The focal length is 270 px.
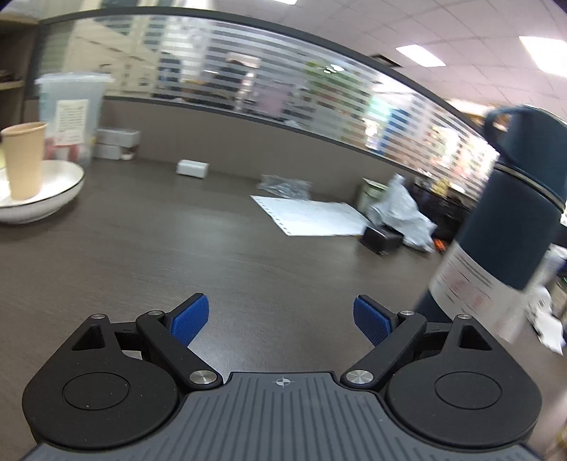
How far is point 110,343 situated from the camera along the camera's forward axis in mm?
67

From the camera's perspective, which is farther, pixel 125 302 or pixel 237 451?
pixel 125 302

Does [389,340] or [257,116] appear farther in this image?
[257,116]

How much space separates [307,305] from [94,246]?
8.58 inches

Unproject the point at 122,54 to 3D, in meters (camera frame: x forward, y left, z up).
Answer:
(0.387, 0.346, 0.393)

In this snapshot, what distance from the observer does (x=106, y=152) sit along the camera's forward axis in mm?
430

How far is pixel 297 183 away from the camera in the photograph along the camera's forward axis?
550 mm

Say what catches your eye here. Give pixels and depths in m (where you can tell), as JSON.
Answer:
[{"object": "dark blue flask", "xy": [510, 220], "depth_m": 0.110}, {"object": "perforated-edge paper sheet", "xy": [312, 216], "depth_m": 0.452}, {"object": "crumpled white plastic bag", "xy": [404, 213], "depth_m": 0.473}, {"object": "translucent plastic tub", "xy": [71, 114], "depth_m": 0.286}, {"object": "tan paper cup", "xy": [24, 160]}]

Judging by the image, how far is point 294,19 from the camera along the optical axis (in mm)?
3158

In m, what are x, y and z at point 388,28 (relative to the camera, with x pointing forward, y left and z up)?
(2.464, -1.380, 2.740)

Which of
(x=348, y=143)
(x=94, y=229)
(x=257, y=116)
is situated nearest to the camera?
(x=94, y=229)

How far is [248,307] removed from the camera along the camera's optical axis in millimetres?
216

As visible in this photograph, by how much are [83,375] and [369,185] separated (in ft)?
1.900

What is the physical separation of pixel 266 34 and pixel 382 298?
522 millimetres

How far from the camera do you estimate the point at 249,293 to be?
0.769ft

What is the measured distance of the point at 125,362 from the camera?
0.060m

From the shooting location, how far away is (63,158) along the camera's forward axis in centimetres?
31.9

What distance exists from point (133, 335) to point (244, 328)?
121 millimetres
